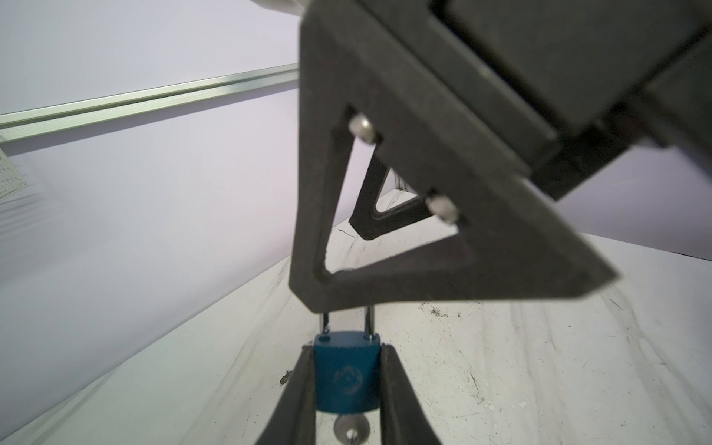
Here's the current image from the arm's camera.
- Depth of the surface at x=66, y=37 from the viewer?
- Roughly 343 mm.
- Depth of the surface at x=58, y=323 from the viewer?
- Roughly 422 mm.
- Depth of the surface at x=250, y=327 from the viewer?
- Roughly 478 mm.
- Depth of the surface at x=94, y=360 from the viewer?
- Roughly 464 mm.
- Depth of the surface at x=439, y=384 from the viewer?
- Roughly 332 mm.
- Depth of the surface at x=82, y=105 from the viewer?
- Roughly 361 mm.
